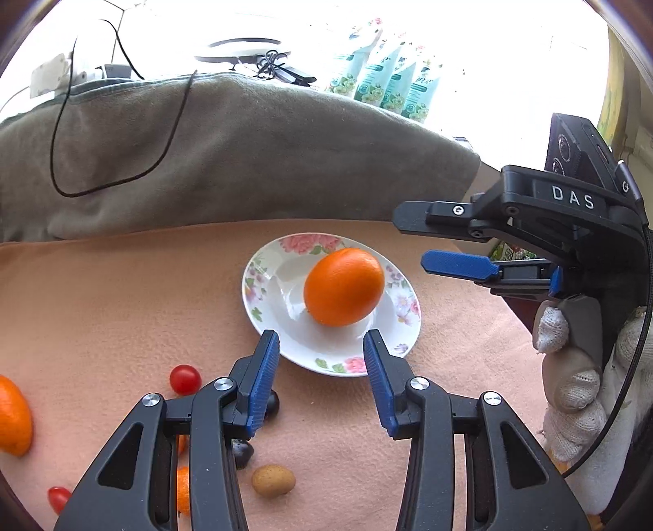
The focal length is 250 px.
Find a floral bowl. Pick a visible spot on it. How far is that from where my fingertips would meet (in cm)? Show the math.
Where the fingertips would meet: at (321, 336), depth ≈ 13.1 cm
Floral bowl: at (402, 326), depth ≈ 23.5 cm
Forward = object depth - fingertip depth = 23.5 - 13.1 = 10.4 cm
Right of the fingertips ≈ 7.9 cm
Down from the fingertips ≈ 2.0 cm
Distance = √(forward² + right² + down²) = √(10.4² + 7.9² + 2.0²) = 13.2 cm
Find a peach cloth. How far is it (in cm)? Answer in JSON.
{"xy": [122, 294], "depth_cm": 19.4}
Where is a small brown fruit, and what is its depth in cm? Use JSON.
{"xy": [273, 480], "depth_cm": 11.0}
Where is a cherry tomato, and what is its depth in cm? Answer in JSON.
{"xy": [185, 379], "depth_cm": 14.8}
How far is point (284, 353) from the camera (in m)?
0.175
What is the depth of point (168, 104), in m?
0.175
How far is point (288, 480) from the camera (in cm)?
11.4
